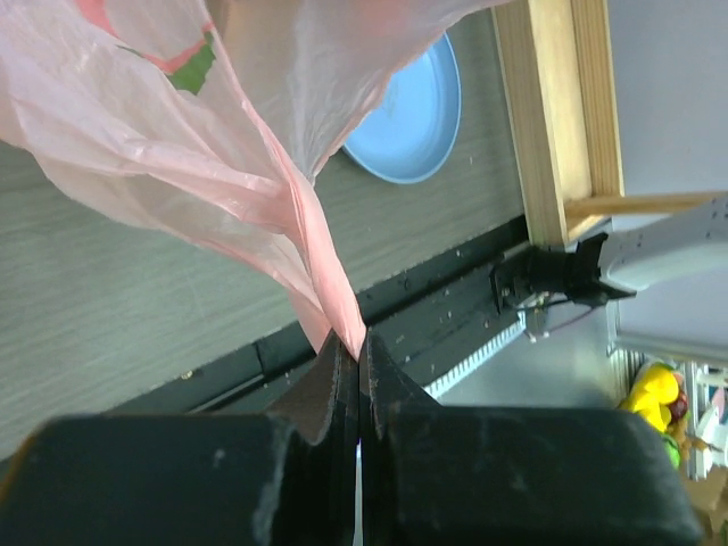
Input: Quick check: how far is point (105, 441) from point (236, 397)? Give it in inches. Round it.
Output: around 15 in
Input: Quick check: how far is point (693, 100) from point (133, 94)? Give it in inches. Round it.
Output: around 33 in
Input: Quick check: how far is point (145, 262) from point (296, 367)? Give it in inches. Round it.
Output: around 6 in
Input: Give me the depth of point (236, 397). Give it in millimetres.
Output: around 383 mm
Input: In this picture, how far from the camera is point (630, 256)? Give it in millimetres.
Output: around 491 mm
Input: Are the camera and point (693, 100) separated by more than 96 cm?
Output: no
